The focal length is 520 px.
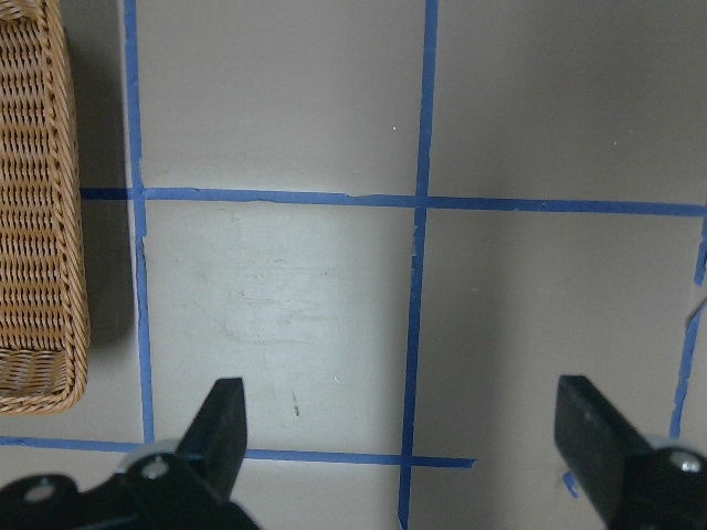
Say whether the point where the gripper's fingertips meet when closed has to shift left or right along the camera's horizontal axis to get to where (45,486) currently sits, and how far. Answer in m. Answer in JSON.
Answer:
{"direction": "left", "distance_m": 0.069}

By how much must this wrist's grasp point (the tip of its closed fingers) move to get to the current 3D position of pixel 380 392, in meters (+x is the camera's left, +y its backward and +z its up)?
(-0.005, -0.305, -0.077)

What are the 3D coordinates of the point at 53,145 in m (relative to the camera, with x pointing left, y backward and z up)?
(0.227, -0.379, 0.087)

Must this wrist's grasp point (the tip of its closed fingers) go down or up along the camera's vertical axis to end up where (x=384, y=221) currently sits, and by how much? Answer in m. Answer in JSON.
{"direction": "up", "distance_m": 0.074}

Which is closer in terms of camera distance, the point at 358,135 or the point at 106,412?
the point at 358,135

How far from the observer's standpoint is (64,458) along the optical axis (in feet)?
1.594

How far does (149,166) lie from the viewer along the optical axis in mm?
433

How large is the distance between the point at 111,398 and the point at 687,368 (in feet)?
1.696

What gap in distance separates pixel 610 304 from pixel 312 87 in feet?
1.017

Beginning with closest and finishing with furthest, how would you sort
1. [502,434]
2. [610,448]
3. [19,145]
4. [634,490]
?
[634,490], [610,448], [19,145], [502,434]

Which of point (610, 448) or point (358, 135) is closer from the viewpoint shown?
point (610, 448)

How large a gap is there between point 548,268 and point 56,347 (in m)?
0.426

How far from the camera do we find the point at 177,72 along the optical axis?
16.44 inches

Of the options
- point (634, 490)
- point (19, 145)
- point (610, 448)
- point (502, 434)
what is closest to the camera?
point (634, 490)

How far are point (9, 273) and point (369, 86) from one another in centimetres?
33.7

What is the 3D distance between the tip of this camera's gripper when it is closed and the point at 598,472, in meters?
0.060

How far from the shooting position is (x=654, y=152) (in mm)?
418

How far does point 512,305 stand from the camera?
0.446 metres

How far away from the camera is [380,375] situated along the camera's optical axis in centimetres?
46.1

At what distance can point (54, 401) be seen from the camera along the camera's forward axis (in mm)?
403

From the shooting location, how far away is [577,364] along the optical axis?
454mm

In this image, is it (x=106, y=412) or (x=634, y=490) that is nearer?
(x=634, y=490)

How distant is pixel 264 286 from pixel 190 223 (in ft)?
0.270

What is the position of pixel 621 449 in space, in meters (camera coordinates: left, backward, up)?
(-0.054, -0.107, -0.039)

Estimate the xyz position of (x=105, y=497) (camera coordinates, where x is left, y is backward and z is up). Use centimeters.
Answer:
(4.9, -9.8, -4.5)

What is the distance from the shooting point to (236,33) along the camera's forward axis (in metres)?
0.411

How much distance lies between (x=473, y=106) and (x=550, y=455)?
317 mm
